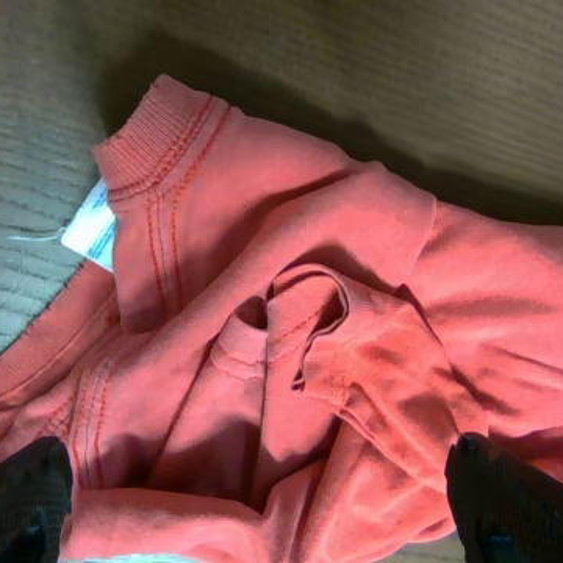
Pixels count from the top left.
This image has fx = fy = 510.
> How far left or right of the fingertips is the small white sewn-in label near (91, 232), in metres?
Maybe 0.057 metres left.
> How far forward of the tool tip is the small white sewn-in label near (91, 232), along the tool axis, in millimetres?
Estimated 92 millimetres.
